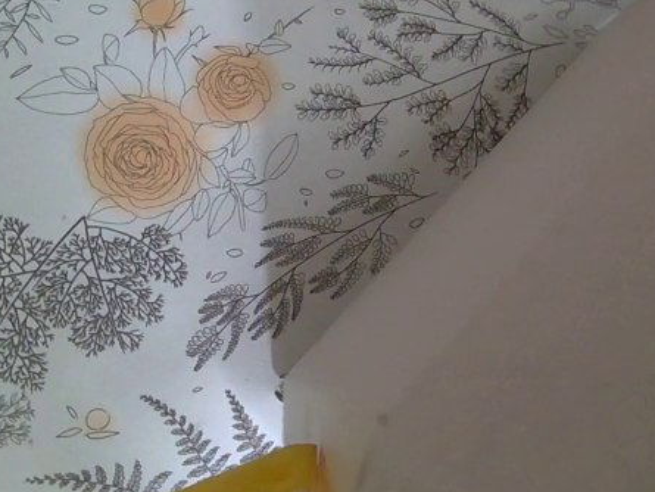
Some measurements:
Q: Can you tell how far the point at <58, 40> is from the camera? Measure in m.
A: About 0.198 m from the camera.
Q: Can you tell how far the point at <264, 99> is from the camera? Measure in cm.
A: Approximately 21.4 cm.
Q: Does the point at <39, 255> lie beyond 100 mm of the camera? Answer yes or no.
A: Yes
